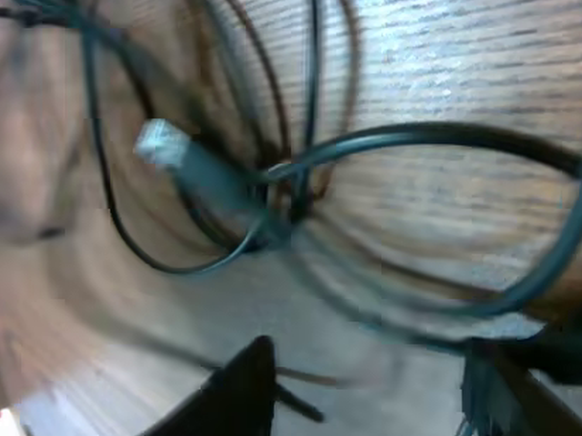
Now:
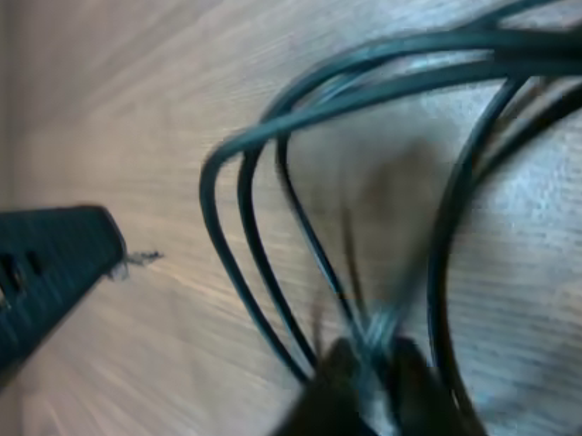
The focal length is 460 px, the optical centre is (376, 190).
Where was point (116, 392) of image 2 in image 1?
[11, 258]
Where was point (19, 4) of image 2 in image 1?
out of view
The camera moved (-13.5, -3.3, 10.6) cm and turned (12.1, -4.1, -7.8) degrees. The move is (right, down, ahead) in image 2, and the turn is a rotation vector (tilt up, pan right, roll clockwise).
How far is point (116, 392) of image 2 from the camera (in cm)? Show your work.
Same point in image 1: (11, 258)
Lens distortion: small
Without the rotation = (11, 258) rotated by (-12.1, 4.1, 7.8) degrees = (36, 306)
Shift in y = 306 − 392 = -86 px
Pixels from centre = 306 − 190 = 116 px
Depth = (focal length × move down − pixels from centre × move ahead) ÷ shift = (460 × (-3.3) − 116 × 10.6) ÷ (-86) = (-1518 − 1229.6) ÷ (-86) = -2747.6 ÷ (-86) = 31.9 cm
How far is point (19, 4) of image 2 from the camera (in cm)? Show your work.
Same point in image 1: out of view, so can't triangulate
Depth ≈ 49.8 cm
